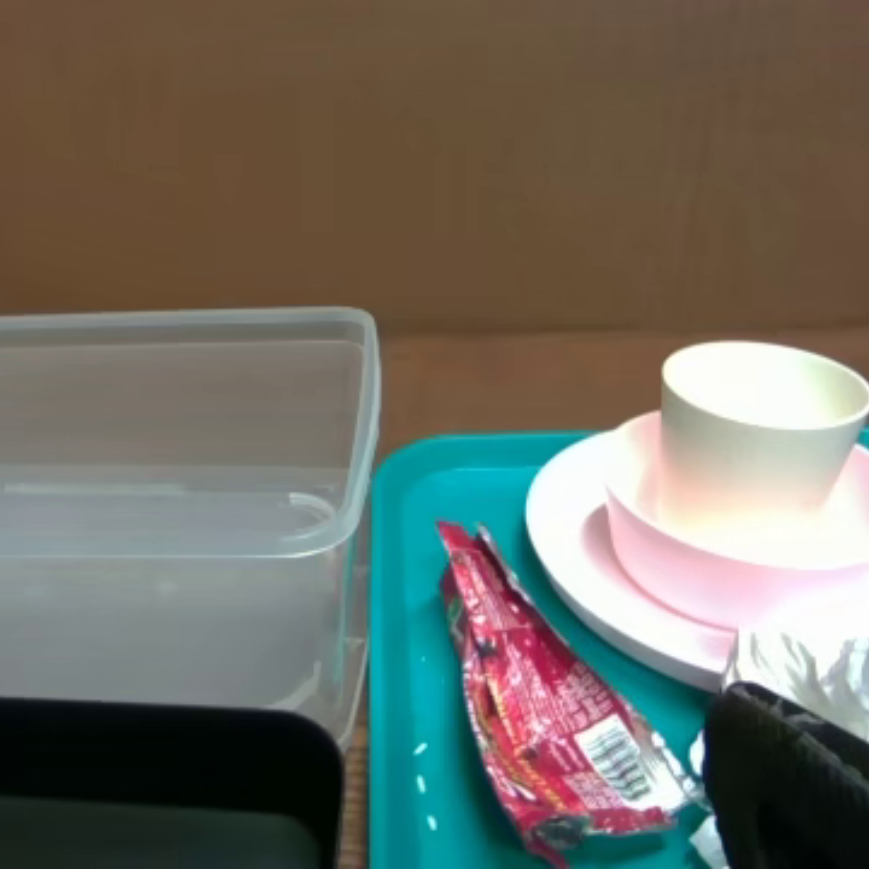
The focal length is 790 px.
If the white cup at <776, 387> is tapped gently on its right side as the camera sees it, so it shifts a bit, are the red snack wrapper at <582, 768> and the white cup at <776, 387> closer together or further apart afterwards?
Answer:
closer together
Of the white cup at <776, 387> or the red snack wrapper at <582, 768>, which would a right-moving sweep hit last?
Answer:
the white cup
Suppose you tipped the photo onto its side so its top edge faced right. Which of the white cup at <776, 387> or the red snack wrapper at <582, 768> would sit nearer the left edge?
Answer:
the red snack wrapper
